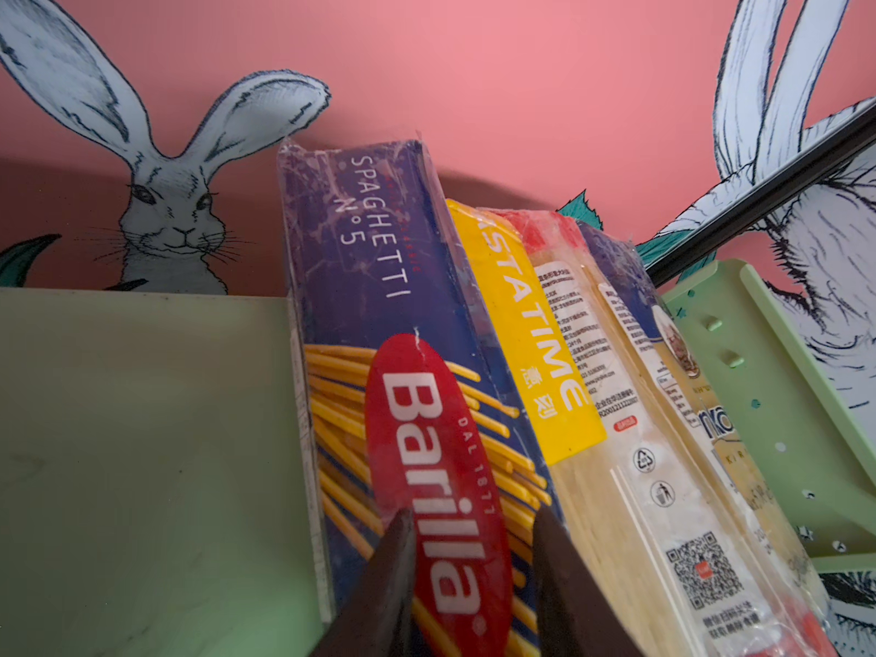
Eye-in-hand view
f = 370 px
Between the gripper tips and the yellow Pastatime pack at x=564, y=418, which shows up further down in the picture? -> the gripper tips
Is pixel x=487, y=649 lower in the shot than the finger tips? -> yes
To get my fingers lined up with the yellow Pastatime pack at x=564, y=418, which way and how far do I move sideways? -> right 1.6 inches
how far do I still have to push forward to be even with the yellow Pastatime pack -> approximately 2.4 inches
